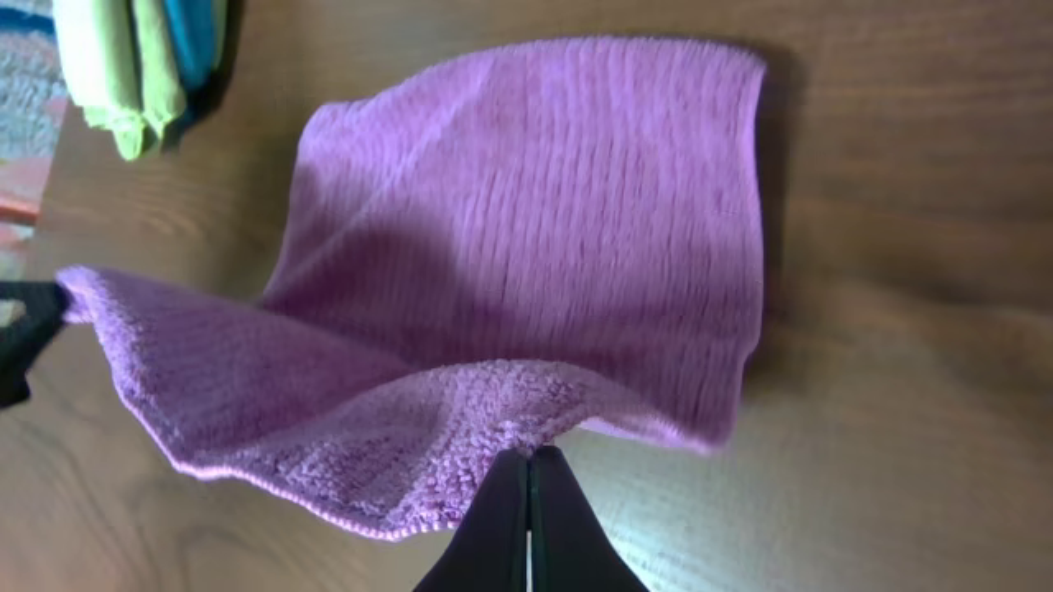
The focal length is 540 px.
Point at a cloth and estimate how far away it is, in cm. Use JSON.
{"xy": [510, 298], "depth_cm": 23.2}
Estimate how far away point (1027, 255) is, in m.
0.144
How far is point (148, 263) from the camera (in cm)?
47.4
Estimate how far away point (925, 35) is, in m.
0.166
